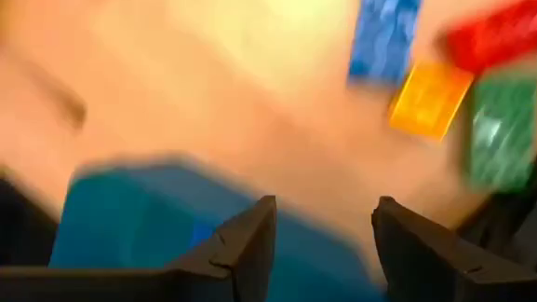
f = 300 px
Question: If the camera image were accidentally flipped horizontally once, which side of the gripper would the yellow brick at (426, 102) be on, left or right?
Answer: left

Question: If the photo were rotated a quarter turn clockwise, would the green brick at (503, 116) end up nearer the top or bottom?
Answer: bottom

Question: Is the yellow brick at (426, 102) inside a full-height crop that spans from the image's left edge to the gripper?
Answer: no

